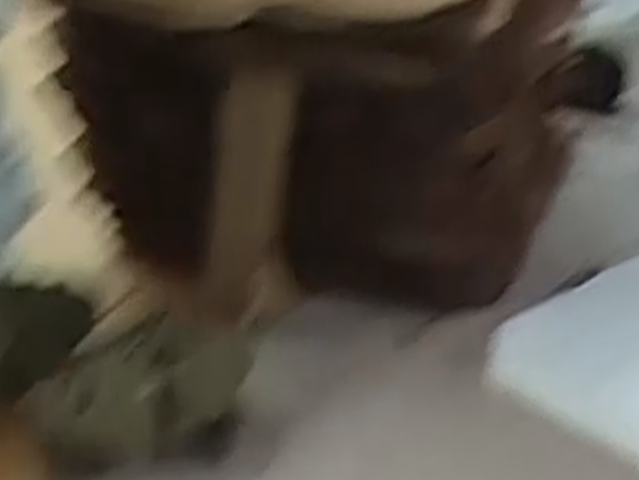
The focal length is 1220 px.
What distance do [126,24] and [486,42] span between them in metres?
0.169

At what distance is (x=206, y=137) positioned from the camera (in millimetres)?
712

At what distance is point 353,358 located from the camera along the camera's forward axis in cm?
62.5

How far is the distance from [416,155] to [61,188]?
226mm

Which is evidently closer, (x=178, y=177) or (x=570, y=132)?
(x=178, y=177)

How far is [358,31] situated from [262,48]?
4.9 cm

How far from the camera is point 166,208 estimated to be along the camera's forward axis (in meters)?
0.821

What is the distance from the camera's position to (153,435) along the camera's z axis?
55.4 cm

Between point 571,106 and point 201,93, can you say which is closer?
point 201,93

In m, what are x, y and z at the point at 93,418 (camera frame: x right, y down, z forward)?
(-0.099, 0.079, 0.541)

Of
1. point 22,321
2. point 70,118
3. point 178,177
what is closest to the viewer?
point 22,321

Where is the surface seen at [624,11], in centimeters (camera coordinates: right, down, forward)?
(24.8, -18.6, 98.2)

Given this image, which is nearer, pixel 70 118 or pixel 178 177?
pixel 70 118

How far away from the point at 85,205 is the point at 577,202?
31.2 centimetres

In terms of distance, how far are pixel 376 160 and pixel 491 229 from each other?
0.120 metres

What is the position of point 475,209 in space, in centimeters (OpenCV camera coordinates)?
(8.6, -1.7, 66.9)

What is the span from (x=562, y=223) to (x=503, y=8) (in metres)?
0.265

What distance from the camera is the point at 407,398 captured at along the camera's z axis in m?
0.608

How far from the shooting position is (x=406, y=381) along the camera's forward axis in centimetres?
61.9

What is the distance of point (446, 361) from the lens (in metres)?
0.632

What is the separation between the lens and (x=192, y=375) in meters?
0.577

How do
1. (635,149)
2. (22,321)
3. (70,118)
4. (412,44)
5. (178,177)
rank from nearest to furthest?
(412,44)
(22,321)
(70,118)
(178,177)
(635,149)

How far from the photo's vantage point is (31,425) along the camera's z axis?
0.535 m
